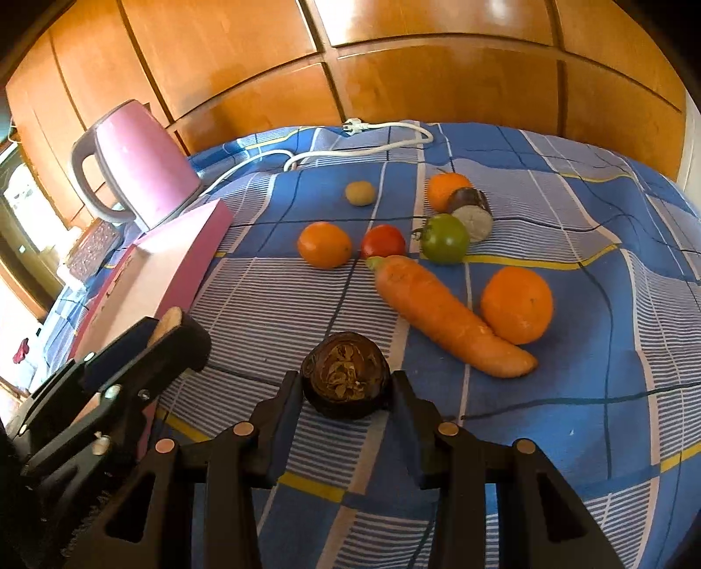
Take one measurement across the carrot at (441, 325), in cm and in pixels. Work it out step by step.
Real size ≈ 2.4 cm
Opposite edges: (430, 339), (460, 302)
Apparent size = sqrt((460 - 430)^2 + (339 - 302)^2) = 48 px
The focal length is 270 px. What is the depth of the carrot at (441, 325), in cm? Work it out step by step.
Distance from the camera = focal length * real size / apparent size = 270 * 2.4 / 48 = 13.5 cm
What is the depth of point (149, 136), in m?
0.278
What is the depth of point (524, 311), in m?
0.108
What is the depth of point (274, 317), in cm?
17.7
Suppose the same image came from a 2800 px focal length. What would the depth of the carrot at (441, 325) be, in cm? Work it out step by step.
Distance from the camera = focal length * real size / apparent size = 2800 * 2.4 / 48 = 140.0 cm
